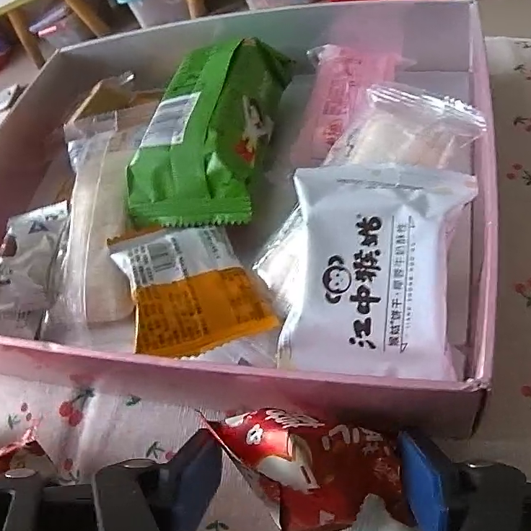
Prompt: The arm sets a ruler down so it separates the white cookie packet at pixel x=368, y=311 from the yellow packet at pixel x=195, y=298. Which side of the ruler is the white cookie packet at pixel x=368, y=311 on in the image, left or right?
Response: right

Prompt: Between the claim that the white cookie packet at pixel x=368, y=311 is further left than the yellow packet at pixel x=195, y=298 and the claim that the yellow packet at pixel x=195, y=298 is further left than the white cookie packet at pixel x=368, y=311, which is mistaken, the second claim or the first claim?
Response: the first claim

